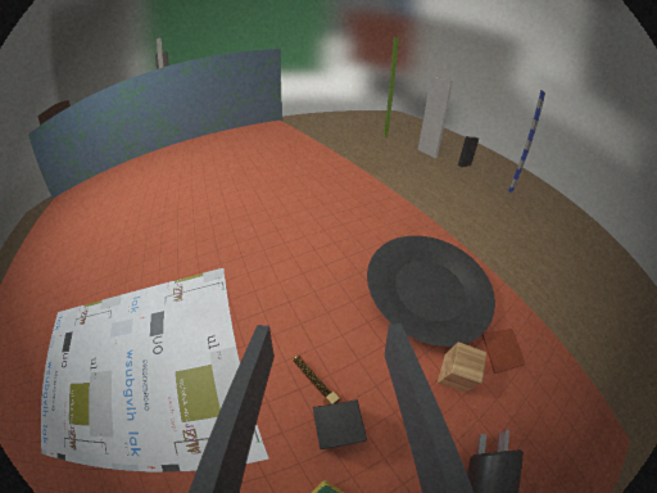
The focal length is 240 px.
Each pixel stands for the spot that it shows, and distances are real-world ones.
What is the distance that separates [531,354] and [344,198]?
0.351 metres

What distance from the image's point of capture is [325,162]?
49.8 centimetres

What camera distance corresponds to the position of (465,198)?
1.915 m

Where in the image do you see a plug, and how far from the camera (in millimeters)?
(489,458), 91 millimeters

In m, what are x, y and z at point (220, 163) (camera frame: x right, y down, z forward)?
(-0.256, -0.196, 0.501)

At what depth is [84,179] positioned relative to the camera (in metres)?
0.518

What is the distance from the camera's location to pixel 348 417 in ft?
0.424

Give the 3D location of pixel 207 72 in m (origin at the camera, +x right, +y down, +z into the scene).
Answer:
(-0.404, -0.580, 0.574)

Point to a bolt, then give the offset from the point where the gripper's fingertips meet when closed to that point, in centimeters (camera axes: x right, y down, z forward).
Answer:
(317, 381), offset (-0.9, 6.3, 6.5)

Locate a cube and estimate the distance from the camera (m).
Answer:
(339, 424), 0.126 m

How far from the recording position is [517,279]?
1201 millimetres

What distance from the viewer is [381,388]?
172 mm

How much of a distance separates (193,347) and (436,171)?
2.657 meters

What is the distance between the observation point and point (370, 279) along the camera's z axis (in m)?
0.240

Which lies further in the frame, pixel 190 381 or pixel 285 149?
pixel 285 149

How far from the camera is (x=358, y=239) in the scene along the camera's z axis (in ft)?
1.018

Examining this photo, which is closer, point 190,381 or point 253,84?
point 190,381

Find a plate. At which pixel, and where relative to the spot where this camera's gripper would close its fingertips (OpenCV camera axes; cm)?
(431, 290), offset (11.4, 0.5, 14.1)

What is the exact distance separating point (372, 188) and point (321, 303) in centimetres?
25.9

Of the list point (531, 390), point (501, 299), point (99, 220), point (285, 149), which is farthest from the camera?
point (285, 149)

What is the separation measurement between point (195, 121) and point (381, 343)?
86.8cm

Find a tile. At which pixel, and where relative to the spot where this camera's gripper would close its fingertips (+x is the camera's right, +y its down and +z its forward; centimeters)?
(503, 351), offset (18.2, 6.4, 8.1)
